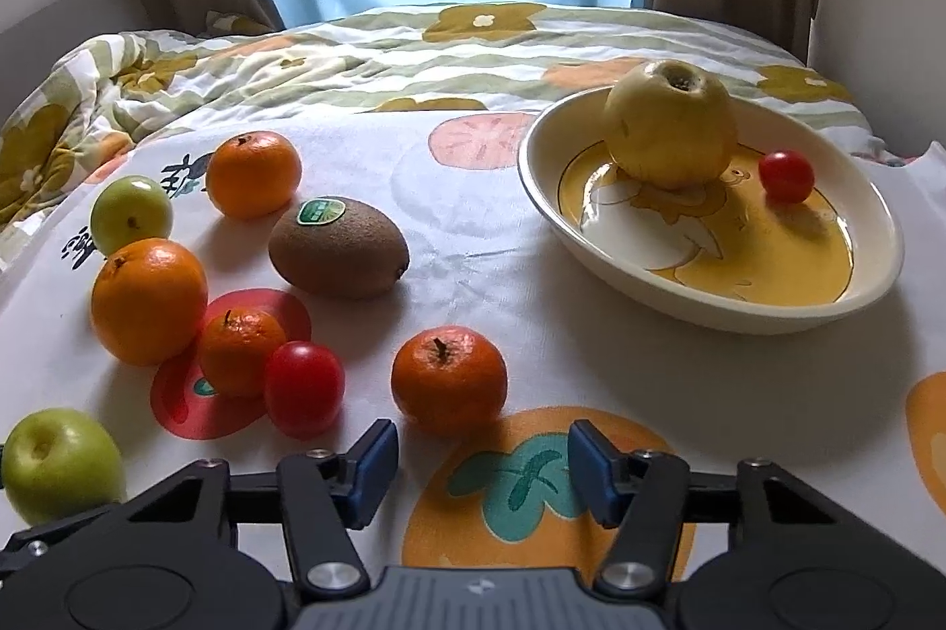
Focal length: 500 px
- nearest to cam (the bench near (472, 195)|the yellow apple near (671, 124)): yellow apple
- foreground pick, the small red cherry tomato near (786, 175) vs the small orange mandarin near (448, 376): small orange mandarin
- real distance the yellow apple near (671, 124) to the small orange mandarin near (448, 376) (inches): 6
